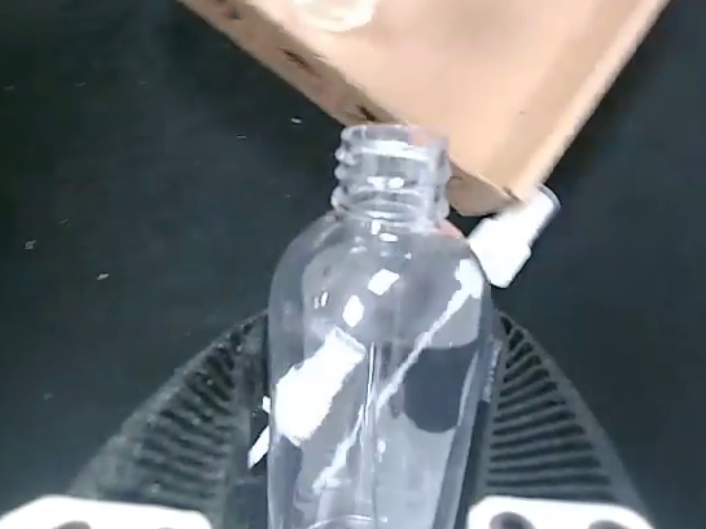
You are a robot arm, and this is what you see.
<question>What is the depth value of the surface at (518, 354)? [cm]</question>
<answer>approximately 13.1 cm</answer>
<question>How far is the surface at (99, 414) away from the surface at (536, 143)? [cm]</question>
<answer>approximately 18.7 cm</answer>
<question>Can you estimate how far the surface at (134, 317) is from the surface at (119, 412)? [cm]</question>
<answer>approximately 3.6 cm</answer>
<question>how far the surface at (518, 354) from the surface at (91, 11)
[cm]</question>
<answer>approximately 20.1 cm</answer>
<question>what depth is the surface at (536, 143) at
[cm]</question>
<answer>approximately 20.2 cm</answer>
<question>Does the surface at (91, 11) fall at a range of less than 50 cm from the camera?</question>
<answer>yes</answer>
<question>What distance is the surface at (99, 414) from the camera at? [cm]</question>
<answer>approximately 22.2 cm</answer>
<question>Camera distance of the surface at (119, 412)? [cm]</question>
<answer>approximately 22.3 cm</answer>
